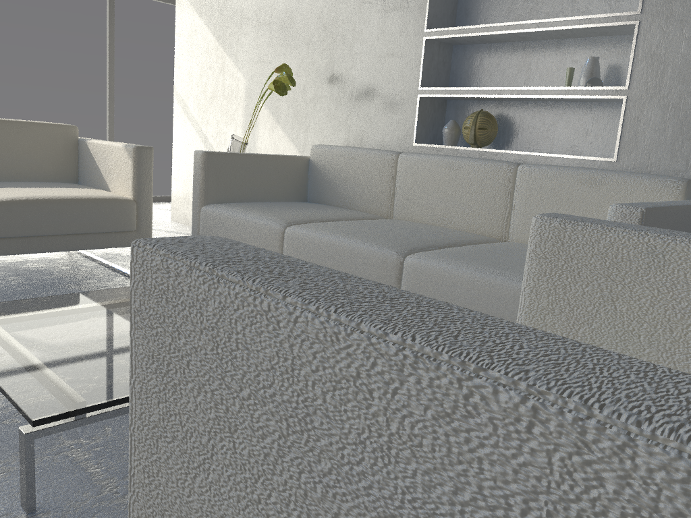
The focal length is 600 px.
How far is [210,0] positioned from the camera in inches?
151

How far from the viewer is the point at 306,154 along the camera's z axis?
10.9ft

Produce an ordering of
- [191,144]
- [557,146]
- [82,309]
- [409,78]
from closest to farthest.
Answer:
1. [82,309]
2. [557,146]
3. [409,78]
4. [191,144]

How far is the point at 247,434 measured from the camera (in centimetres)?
39

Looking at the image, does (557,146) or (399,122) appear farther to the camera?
(399,122)

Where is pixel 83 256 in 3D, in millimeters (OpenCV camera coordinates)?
(-1335, -12, 3046)

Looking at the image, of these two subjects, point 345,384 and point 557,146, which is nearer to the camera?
point 345,384

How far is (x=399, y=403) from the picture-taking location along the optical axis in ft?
0.96

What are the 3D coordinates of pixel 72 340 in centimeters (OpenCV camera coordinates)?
(-62, 19, 136)

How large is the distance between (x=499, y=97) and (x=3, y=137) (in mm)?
2200

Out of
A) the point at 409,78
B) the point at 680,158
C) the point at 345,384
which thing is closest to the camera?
the point at 345,384

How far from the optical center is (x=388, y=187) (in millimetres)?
2614

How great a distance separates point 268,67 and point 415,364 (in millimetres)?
3447

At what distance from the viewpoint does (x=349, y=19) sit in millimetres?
3007

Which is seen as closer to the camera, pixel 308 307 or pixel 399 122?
pixel 308 307

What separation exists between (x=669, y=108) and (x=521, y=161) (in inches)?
22.1

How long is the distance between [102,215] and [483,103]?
1754 millimetres

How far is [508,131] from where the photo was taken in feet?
8.79

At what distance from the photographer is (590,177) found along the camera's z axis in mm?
1989

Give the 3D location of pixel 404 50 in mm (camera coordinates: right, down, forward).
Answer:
(275, -969, 2785)

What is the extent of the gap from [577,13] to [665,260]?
196cm

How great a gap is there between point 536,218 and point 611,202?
1.16 meters

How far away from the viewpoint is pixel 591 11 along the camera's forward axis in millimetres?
2382
